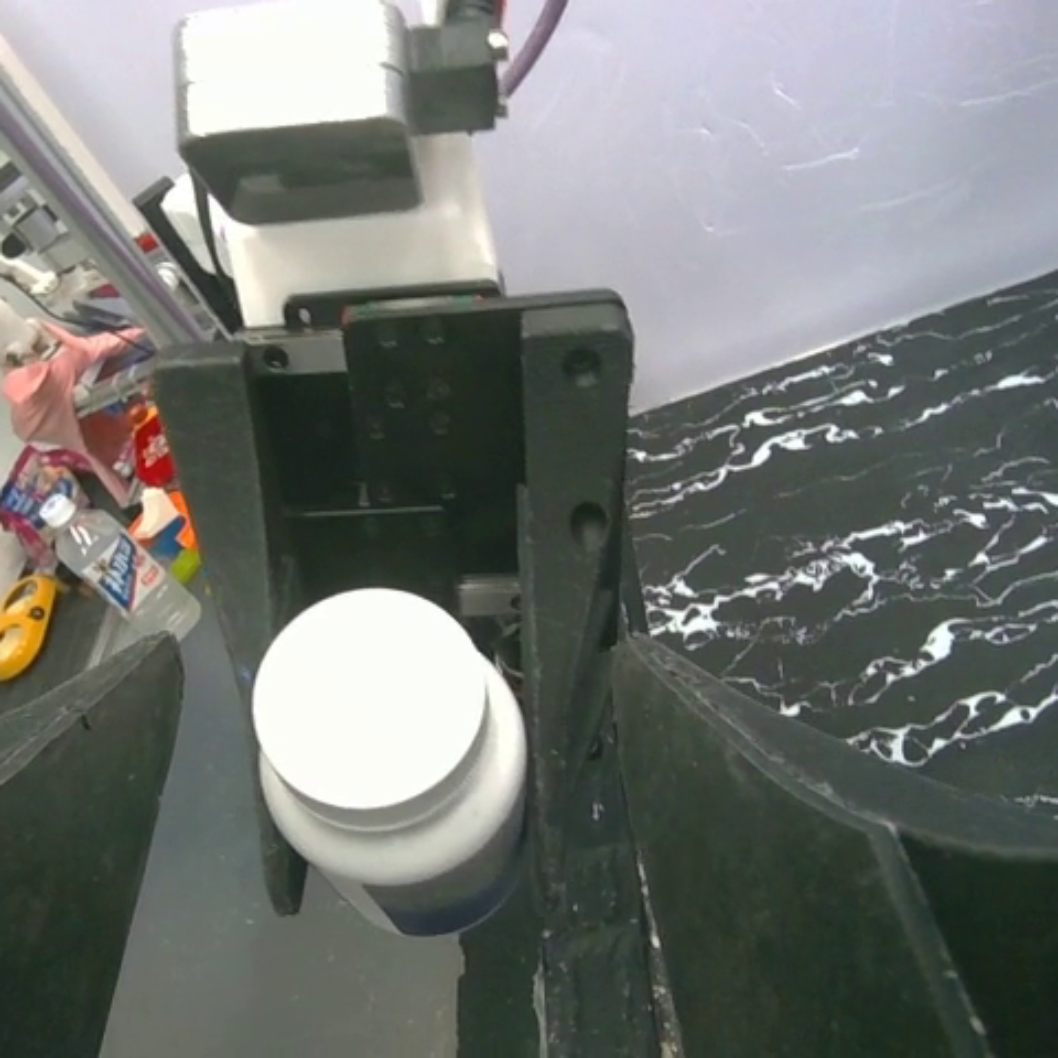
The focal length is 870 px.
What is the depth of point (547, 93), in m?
0.671
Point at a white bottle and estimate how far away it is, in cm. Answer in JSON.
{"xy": [95, 545], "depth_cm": 84.6}
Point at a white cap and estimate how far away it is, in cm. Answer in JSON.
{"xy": [369, 688], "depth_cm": 14.2}
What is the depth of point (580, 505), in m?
0.183
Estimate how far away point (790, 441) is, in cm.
70.5
